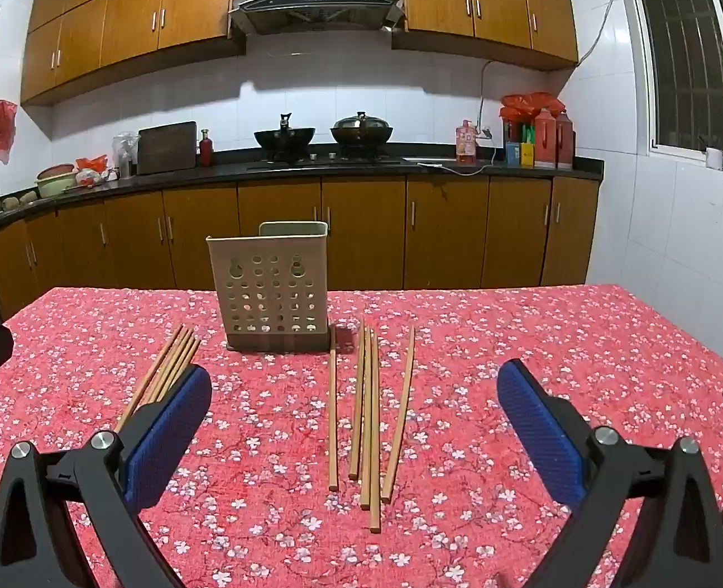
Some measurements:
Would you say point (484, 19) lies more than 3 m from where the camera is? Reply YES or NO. NO
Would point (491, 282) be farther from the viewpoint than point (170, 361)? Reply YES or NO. YES
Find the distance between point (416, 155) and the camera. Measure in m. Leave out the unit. 1.95
